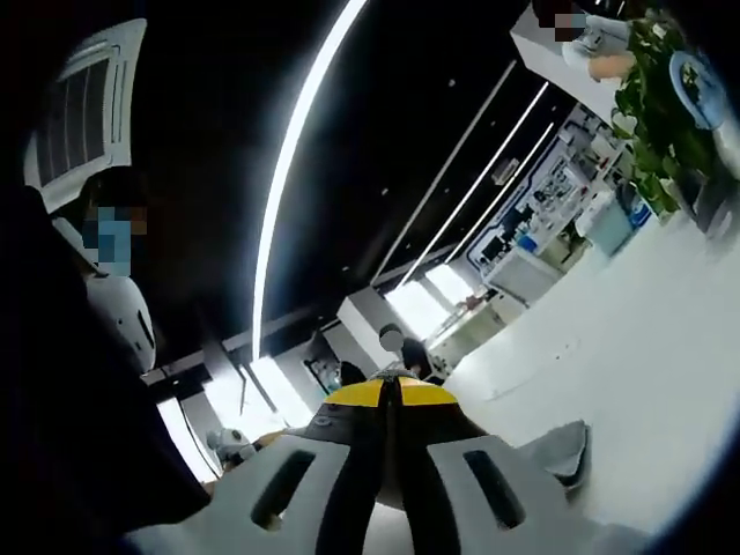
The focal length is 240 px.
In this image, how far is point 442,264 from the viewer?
20.870 feet

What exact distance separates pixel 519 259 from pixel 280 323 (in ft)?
12.948

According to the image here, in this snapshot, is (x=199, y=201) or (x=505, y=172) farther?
(x=505, y=172)

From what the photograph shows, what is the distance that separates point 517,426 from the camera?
1.064ft

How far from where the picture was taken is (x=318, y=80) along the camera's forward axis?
1215 millimetres

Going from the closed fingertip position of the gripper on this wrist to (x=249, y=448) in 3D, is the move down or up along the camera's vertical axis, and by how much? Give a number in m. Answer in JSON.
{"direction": "down", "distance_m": 0.239}

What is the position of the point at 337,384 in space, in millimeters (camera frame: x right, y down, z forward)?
(-405, 992, 1924)

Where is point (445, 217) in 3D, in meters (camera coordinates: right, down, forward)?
(1.356, -1.135, 5.188)

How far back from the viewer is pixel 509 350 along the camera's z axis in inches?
29.12

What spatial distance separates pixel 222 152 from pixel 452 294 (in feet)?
18.686

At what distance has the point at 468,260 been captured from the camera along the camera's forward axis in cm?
626.9

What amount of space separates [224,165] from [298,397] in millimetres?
4174

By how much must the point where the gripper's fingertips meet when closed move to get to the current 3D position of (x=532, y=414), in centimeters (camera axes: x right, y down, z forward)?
(25.2, 20.2, 19.1)

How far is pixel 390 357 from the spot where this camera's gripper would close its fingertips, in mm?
4607

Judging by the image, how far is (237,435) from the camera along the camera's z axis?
0.324 m

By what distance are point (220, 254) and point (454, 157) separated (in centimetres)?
374.3

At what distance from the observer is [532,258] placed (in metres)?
1.008

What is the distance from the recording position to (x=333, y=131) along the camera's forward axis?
203.2 cm

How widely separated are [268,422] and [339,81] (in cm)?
244.0

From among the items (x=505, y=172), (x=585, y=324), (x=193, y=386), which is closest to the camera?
(x=585, y=324)

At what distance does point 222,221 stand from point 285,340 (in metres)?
3.274

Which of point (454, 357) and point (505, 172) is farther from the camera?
point (505, 172)

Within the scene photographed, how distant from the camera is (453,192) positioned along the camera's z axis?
4.613 meters

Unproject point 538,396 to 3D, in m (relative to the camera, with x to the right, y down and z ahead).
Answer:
(0.297, 0.244, 0.356)

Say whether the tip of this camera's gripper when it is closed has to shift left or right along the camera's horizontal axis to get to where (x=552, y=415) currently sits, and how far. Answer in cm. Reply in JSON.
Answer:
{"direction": "right", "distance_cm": 25.5}

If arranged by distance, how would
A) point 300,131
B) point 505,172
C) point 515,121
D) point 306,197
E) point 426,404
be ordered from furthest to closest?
point 505,172 > point 515,121 > point 306,197 > point 300,131 > point 426,404

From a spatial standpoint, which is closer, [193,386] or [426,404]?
[426,404]
